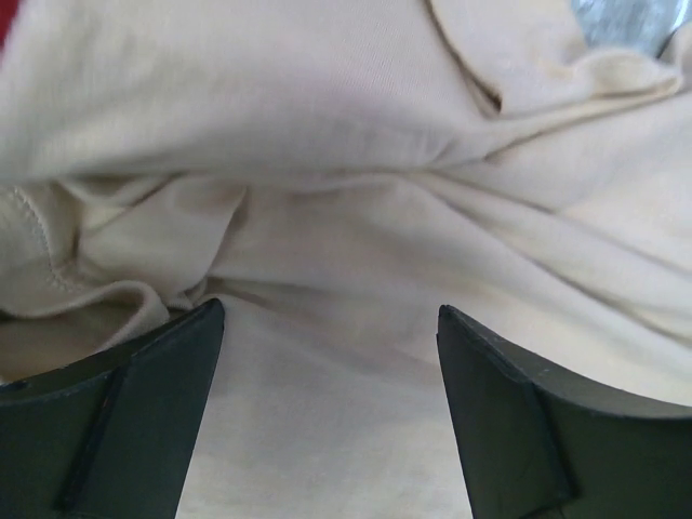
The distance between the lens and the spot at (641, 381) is 24 centimetres.
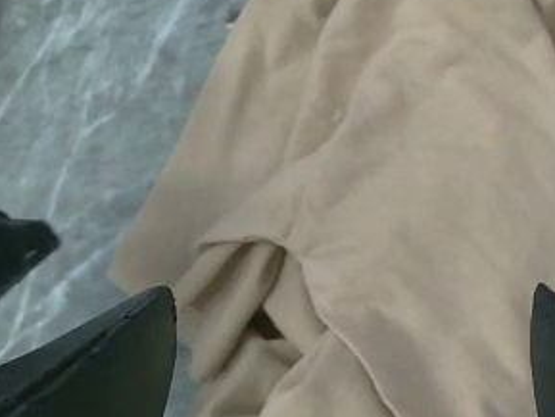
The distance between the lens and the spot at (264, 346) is 34 centimetres.
